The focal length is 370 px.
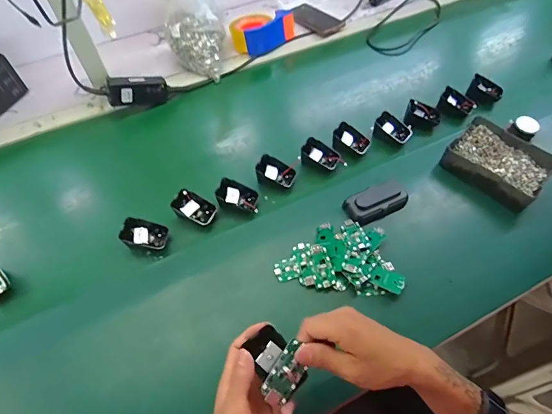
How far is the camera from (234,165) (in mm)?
1013

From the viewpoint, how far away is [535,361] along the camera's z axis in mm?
972

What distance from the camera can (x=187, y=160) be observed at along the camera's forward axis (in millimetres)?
1022

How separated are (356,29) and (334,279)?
2.317 feet

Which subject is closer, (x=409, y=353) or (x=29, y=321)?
(x=409, y=353)

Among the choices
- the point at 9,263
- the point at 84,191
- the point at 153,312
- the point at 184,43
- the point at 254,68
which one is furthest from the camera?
the point at 84,191

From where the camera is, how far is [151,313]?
52.2 cm

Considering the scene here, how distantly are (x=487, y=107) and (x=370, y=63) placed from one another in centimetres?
29.7

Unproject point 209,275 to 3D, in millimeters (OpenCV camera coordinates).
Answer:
(-98, 101, 542)

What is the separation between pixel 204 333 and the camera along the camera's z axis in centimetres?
53.0

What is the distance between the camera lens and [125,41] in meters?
0.971

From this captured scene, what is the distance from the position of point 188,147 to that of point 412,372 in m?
0.823

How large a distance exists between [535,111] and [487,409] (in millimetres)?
895

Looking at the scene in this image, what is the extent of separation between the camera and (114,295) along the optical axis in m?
0.653

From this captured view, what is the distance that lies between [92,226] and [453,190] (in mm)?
957

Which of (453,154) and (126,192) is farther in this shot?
(126,192)

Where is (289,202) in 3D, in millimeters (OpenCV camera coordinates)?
(23, -7, 640)

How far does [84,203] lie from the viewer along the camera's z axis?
1.040m

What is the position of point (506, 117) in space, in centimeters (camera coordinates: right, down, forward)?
(64.2, -24.8, 100.9)

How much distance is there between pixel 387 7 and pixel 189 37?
2.047 feet

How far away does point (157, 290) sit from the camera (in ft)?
1.726

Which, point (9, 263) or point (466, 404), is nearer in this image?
point (466, 404)

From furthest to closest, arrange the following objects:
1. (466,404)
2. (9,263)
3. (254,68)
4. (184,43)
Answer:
(254,68) > (184,43) > (9,263) > (466,404)
